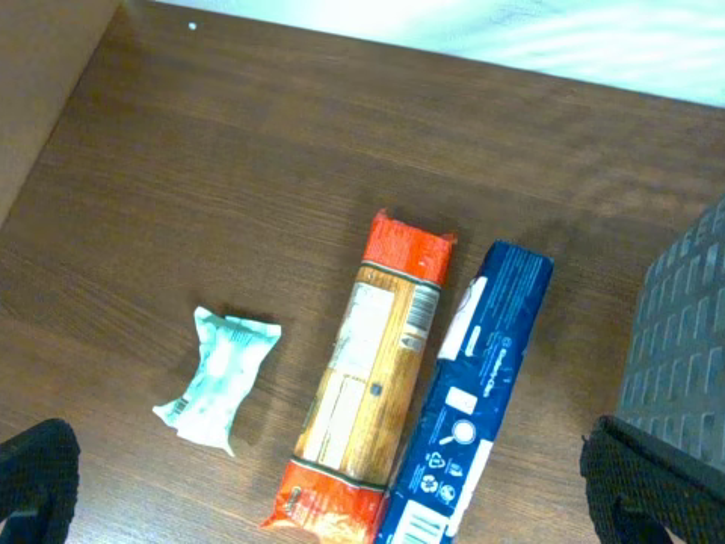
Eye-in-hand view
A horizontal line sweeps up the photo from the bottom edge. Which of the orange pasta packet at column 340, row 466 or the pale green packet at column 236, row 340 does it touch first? the orange pasta packet
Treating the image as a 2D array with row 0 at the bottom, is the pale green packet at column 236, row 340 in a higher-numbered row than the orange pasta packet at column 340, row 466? yes
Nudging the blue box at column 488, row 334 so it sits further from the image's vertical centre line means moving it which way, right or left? right
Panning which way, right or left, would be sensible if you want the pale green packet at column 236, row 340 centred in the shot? left
